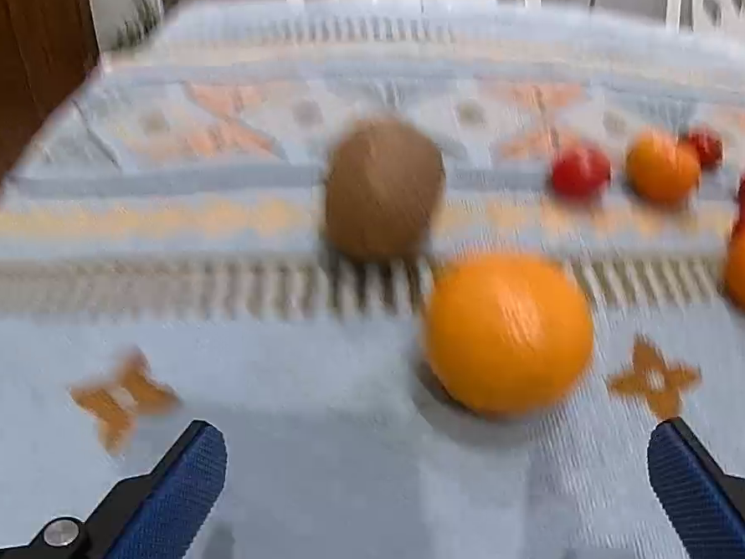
(1) If the large orange at pixel x=509, y=335 tows the rough brown kiwi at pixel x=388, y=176 behind it, which way is the pair heading in the image, right or left?
[a] right
[b] left
Solution: [a]
(2) Which way should a wrist camera swing, left or right, to re-center its view from the rough brown kiwi to the large orange at pixel x=509, y=335?
[a] right
[b] left
Solution: [a]
